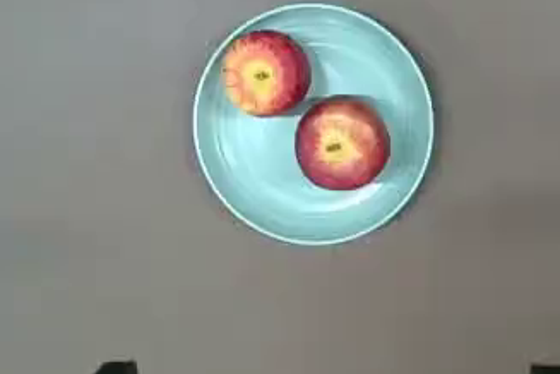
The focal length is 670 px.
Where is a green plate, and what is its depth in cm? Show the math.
Pixel: (245, 153)
Edges: (313, 4), (313, 244)
Span in pixels = 244 - 4 = 240 px
True span ≈ 20.0 cm
Distance from the camera = focal length * true span / span in pixels = 670 * 20.0 / 240 = 55.8 cm
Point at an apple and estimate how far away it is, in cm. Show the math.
Pixel: (341, 139)
Edges: (295, 143), (389, 143)
Span in pixels = 389 - 295 = 94 px
True span ≈ 7.3 cm
Distance from the camera = focal length * true span / span in pixels = 670 * 7.3 / 94 = 52.0 cm
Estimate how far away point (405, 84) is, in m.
0.550
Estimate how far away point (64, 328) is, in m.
0.615
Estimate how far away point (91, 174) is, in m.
0.592
